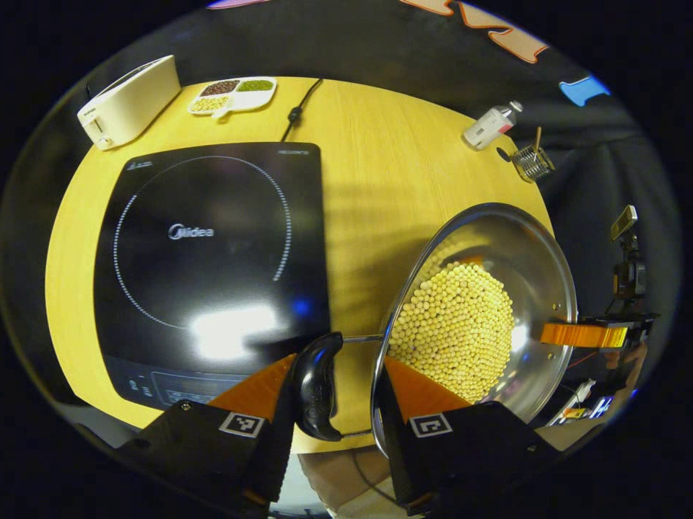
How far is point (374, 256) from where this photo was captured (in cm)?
28.1

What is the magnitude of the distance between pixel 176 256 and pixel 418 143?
0.42 m

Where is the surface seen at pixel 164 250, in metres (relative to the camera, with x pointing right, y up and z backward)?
(-0.182, 0.012, -0.179)

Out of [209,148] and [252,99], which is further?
[252,99]

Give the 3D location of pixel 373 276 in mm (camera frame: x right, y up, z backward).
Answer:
(32, -23, -274)

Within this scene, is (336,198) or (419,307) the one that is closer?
(419,307)

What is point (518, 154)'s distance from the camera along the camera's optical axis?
0.41 m

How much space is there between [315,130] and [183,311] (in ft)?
1.11

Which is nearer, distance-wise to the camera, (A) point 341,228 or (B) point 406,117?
(A) point 341,228

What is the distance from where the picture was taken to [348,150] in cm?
31.6

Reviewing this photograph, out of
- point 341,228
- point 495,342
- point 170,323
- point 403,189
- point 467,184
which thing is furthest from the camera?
point 467,184

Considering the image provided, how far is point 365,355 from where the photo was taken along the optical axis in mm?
229

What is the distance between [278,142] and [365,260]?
0.20 meters

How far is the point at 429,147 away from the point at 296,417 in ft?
1.52

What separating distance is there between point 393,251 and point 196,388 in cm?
29.0

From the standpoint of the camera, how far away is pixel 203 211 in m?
0.20

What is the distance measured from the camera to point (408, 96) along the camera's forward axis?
15.82 inches

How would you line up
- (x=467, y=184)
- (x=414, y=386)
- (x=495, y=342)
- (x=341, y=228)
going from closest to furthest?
(x=414, y=386) < (x=495, y=342) < (x=341, y=228) < (x=467, y=184)

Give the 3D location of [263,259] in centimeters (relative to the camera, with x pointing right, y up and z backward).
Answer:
(-7.7, 0.0, -20.4)

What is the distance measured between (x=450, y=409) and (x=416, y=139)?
0.44 meters

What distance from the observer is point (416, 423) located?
59 millimetres

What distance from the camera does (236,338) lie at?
0.591 ft

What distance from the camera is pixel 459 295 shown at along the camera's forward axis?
19.9 cm
